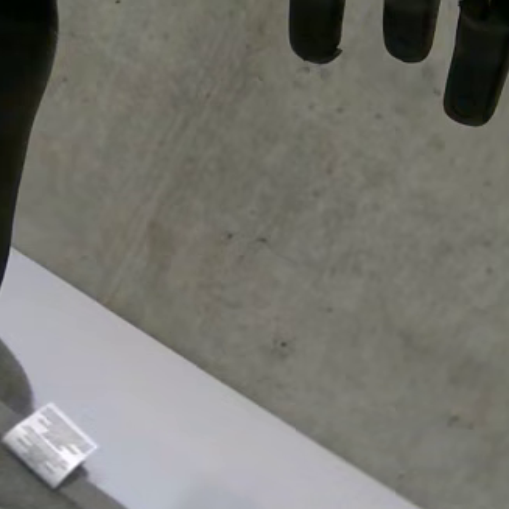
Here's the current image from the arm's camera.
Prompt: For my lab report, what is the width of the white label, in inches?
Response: 1.7

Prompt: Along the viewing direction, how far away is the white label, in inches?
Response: 15.3

